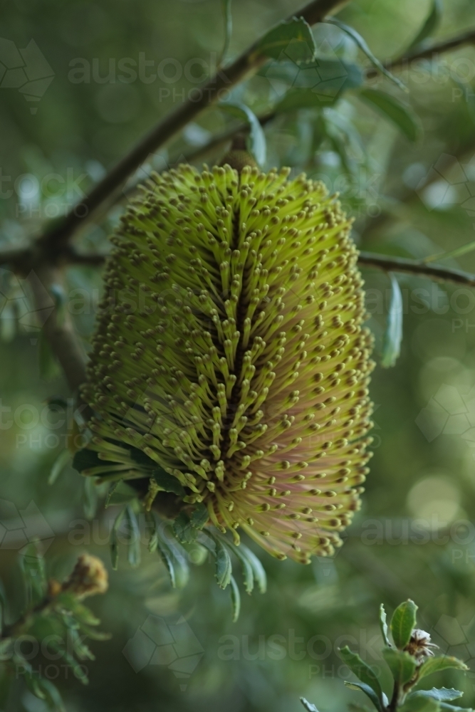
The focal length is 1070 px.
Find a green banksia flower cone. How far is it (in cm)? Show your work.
Position in the image: (237, 356)
Opposite edges: (206, 168), (271, 552)
Size in pixels = √((271 - 206)² + (552 - 168)²) = 389 px
True size ≈ 10.5 cm
Distance from the camera = focal length · true size / size in pixels = 1070 · 10.5 / 389 = 28.9 cm
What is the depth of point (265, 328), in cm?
28.7
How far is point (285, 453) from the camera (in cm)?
28.7
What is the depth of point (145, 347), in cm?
28.8
